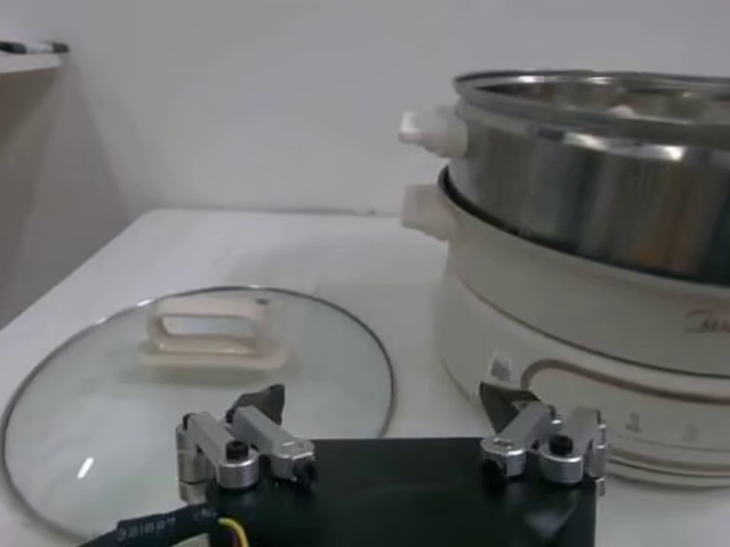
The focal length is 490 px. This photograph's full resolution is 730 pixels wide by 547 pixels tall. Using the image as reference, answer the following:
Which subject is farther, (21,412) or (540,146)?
(21,412)

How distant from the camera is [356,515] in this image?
13.5 centimetres

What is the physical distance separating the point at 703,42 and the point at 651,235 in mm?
519

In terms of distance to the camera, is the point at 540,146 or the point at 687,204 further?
the point at 540,146

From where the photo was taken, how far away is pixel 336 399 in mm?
372

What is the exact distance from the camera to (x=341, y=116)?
66.3cm

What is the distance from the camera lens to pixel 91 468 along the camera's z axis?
30.8cm

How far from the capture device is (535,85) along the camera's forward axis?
1.422 feet

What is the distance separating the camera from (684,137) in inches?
8.64

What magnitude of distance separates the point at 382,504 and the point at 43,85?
0.739 metres

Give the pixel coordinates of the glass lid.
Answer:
(198, 390)

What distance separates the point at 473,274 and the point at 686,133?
0.492ft

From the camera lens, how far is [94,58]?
633 mm

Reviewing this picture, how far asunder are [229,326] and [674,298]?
0.982 ft

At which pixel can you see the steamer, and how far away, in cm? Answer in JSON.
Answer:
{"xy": [620, 208], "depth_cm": 24.3}

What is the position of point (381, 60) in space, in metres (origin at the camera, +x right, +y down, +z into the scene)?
(0.020, -0.271, 0.628)

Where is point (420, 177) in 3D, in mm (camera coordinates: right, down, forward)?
(77, -135, 698)

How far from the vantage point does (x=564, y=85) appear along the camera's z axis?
43.8 centimetres

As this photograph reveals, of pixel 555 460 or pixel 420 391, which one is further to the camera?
pixel 420 391
